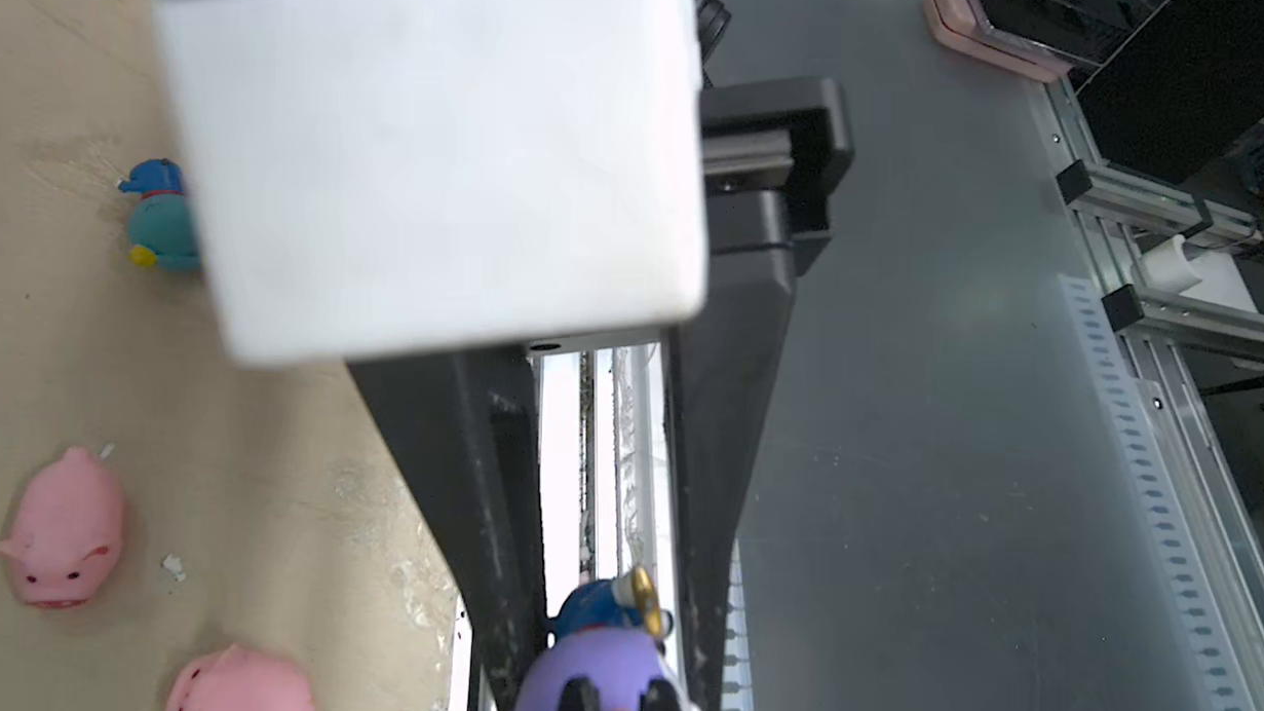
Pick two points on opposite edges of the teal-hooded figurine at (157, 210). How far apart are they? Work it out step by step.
Physical size: about 4.9 cm
Opposite edges: (150, 159), (166, 268)
Apparent size = sqrt((166 - 150)^2 + (268 - 159)^2) = 110 px
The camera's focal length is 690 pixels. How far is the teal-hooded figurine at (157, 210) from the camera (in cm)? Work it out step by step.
Distance from the camera = focal length * physical size / apparent size = 690 * 4.9 / 110 = 30.7 cm
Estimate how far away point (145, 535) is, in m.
0.27
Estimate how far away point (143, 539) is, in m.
0.27
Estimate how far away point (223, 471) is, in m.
0.29
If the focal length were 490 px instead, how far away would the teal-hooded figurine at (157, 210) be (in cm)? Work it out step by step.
Distance from the camera = focal length * physical size / apparent size = 490 * 4.9 / 110 = 21.8 cm
